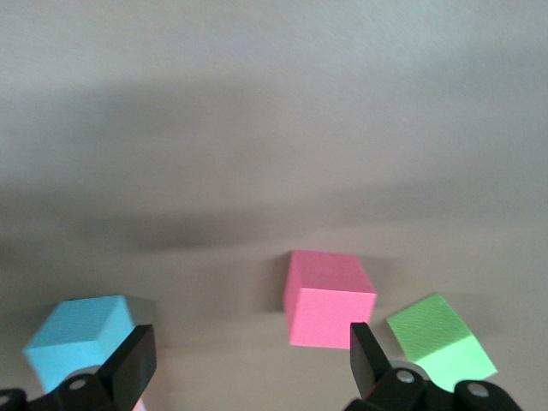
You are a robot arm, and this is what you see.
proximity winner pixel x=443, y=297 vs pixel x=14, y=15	pixel x=14, y=15
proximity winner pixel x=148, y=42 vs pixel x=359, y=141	pixel x=148, y=42
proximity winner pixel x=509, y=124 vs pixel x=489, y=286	pixel x=509, y=124
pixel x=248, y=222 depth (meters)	0.290
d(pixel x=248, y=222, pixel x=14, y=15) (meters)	0.218
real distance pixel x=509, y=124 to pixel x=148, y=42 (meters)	0.287
